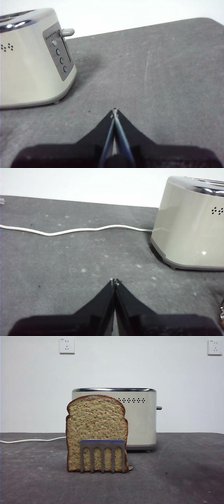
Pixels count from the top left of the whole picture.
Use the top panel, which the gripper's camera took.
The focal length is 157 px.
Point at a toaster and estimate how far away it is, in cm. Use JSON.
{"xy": [33, 59], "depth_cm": 28.9}
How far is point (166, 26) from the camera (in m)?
0.672
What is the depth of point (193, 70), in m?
0.369
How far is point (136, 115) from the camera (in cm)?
28.7
